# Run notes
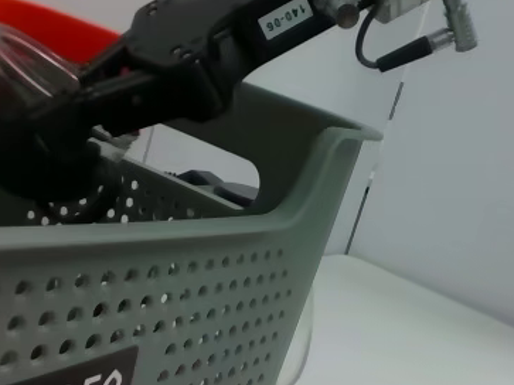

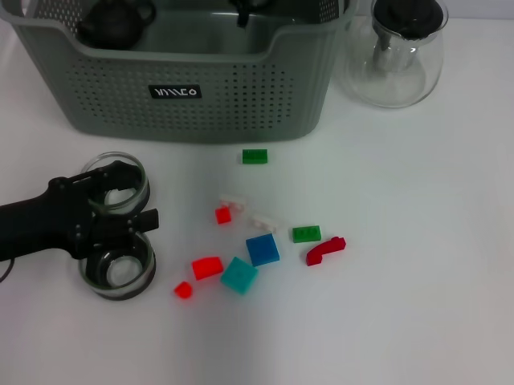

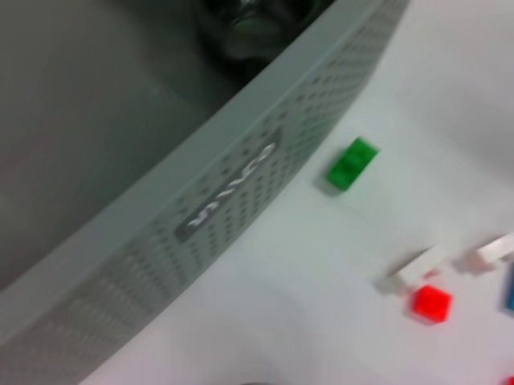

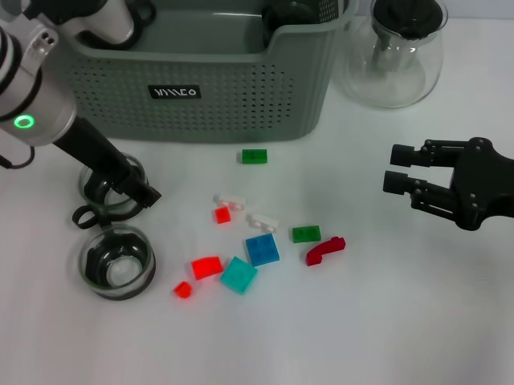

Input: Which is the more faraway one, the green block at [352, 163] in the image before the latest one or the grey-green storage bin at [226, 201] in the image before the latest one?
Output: I think the green block.
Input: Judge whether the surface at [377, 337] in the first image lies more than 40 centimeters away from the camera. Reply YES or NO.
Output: YES.
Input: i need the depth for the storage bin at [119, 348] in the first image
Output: 27.4 centimeters or so.
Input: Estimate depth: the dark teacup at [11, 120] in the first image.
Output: It's 38.8 centimeters away.
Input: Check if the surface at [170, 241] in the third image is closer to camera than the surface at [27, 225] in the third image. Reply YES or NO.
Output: YES.
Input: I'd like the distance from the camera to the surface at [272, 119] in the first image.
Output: 43.5 centimeters from the camera.
